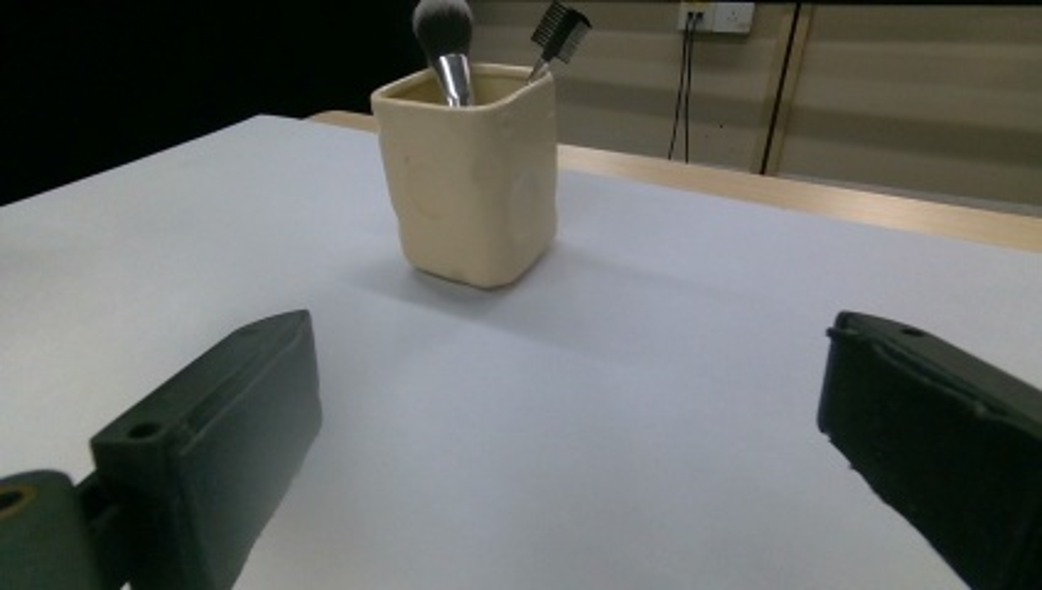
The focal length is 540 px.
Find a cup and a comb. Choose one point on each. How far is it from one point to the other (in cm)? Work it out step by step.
Cup: pixel (470, 178), depth: about 26.7 cm
Comb: pixel (556, 35), depth: about 28.1 cm
Difference in the image plane: about 9.0 cm
Depth difference = 28.1 - 26.7 = 1.4 cm
Distance = sqrt(difference in the image plane^2 + depth difference^2) = sqrt(9.0^2 + 1.4^2) = 9.1 cm
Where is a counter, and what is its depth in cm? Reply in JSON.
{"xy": [686, 369], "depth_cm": 25.5}
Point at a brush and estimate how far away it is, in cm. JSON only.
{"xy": [446, 38], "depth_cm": 30.4}
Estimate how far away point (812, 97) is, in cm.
128.9
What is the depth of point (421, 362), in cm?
27.0
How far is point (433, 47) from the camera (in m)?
0.306
